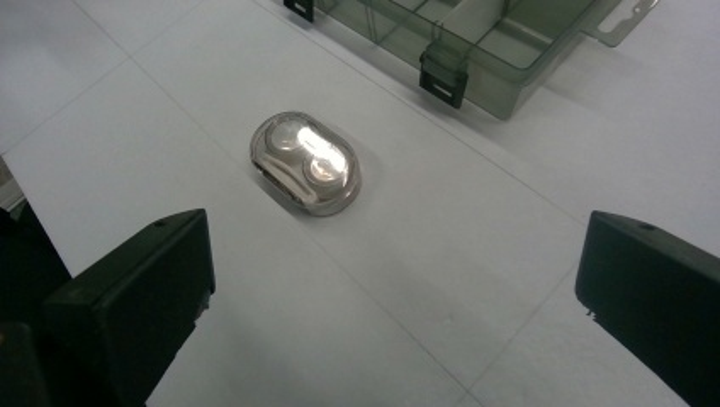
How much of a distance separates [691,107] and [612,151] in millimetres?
49

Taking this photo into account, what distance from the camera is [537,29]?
0.216m

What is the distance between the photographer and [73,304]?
0.054 meters

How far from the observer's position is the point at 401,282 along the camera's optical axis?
175 millimetres

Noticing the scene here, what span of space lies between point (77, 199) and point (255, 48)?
5.80 inches

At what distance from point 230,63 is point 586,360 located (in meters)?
0.261

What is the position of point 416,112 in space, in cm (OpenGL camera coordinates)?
(3.3, 5.1, -21.0)

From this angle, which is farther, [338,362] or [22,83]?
[22,83]

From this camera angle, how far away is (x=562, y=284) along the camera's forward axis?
0.540ft

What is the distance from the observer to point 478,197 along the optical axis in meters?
0.186

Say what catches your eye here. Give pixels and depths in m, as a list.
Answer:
- case (306, 161): 0.189 m

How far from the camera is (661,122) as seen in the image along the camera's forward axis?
187mm

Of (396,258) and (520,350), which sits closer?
(520,350)

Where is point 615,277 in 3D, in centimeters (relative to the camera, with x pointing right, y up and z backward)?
(5.7, -1.6, -8.1)

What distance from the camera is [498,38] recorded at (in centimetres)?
22.0

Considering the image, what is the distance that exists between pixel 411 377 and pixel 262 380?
0.222 ft

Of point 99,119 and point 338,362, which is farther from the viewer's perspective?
point 99,119

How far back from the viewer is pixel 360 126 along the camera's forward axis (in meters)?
0.212
